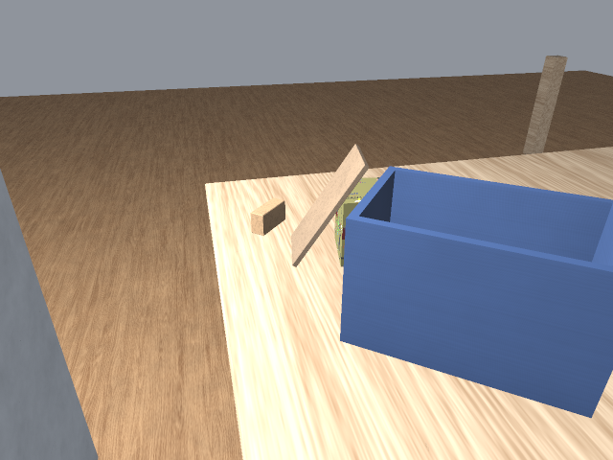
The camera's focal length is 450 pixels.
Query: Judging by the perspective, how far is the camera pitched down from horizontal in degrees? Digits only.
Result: 28
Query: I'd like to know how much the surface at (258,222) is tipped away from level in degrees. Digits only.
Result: 90
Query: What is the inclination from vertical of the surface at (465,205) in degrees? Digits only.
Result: 0
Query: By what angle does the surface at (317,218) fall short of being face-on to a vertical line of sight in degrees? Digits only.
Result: 58
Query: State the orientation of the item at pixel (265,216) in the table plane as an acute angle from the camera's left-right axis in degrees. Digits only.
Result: 61
